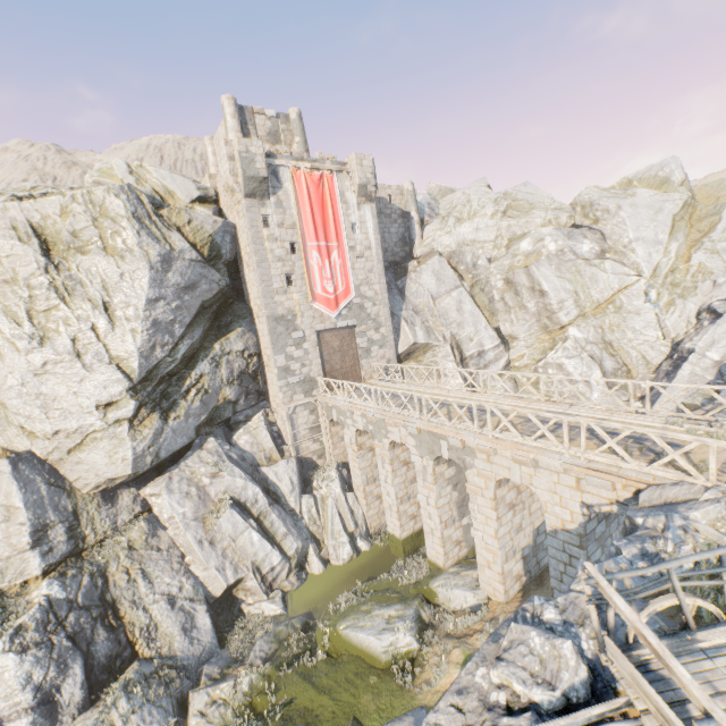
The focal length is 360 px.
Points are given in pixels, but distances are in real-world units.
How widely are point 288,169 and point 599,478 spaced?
21306 mm

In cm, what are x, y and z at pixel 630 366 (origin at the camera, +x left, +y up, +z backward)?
(-1749, -26, -2377)

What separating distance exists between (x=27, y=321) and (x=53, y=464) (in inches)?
256

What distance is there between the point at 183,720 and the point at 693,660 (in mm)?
16279

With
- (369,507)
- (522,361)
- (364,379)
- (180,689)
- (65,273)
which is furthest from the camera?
(522,361)

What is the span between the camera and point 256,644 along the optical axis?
14797mm

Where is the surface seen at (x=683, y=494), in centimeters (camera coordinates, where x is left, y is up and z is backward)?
(-686, -280, -777)

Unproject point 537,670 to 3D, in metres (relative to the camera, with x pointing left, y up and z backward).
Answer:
(-2.17, -3.83, -4.52)

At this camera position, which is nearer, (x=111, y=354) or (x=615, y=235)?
(x=111, y=354)

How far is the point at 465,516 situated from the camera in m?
16.8

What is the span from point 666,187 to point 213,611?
39.0 meters

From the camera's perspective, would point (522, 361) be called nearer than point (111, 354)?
No

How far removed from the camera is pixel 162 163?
77000 millimetres

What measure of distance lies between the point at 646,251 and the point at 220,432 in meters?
29.8

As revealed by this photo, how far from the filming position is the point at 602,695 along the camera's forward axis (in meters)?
4.32

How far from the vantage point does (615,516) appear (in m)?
11.7

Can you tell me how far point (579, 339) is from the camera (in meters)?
24.9

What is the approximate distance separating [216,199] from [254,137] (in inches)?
237

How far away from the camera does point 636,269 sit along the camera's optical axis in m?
24.5

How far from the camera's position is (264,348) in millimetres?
22031

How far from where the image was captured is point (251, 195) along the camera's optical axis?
20.0m

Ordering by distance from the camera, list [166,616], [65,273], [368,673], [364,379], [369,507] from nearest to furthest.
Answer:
1. [368,673]
2. [166,616]
3. [65,273]
4. [369,507]
5. [364,379]

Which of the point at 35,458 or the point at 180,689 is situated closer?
the point at 180,689
